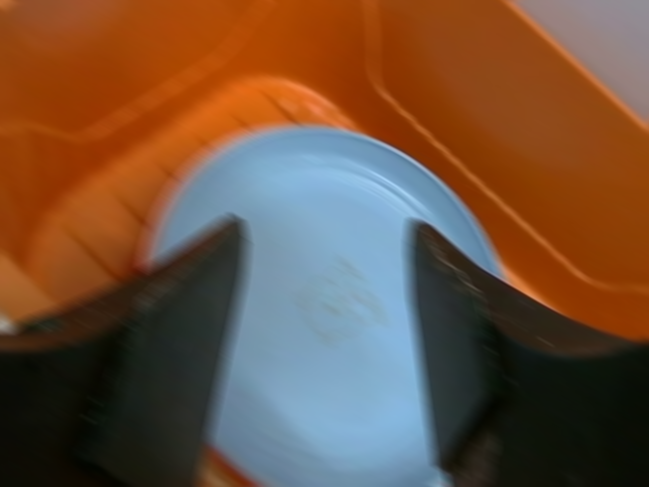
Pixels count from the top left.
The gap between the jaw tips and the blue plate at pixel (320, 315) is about 13.5 cm.
